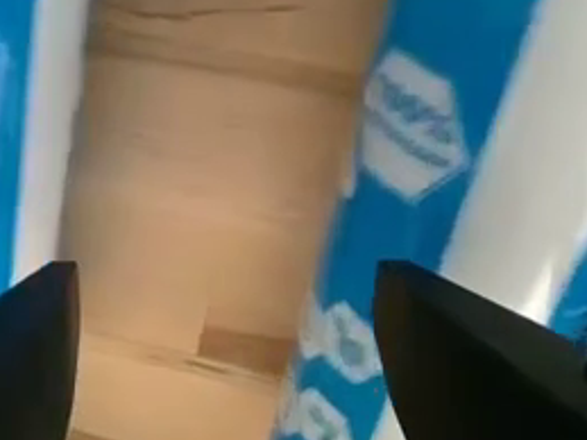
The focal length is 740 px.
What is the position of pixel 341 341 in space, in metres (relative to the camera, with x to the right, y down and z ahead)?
(0.008, 0.022, 0.138)

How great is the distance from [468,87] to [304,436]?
0.263 feet

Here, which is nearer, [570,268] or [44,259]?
[570,268]

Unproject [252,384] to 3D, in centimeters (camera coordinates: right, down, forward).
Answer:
(-1.2, 4.3, 20.0)

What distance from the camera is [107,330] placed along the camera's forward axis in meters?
0.195

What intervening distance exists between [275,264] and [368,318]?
0.048 meters

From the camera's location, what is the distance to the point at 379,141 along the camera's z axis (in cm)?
12.0

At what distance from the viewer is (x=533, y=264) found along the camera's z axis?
11.2cm

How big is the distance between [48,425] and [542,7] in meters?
0.078

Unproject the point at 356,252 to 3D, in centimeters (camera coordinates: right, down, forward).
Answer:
(1.0, 0.5, 13.0)

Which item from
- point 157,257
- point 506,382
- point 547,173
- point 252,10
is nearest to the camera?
point 506,382

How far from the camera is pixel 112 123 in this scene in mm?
160

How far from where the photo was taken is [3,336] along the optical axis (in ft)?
0.248

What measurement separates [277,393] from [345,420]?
61 mm

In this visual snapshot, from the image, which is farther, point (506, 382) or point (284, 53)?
point (284, 53)

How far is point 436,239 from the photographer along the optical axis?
0.380 ft

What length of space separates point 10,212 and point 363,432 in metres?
0.076

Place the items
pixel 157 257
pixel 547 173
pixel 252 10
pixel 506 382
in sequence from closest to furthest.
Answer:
pixel 506 382 → pixel 547 173 → pixel 252 10 → pixel 157 257

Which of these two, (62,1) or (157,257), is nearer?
(62,1)

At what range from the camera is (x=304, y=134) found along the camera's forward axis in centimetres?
15.6

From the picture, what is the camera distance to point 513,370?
0.077m

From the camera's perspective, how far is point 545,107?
0.099 m
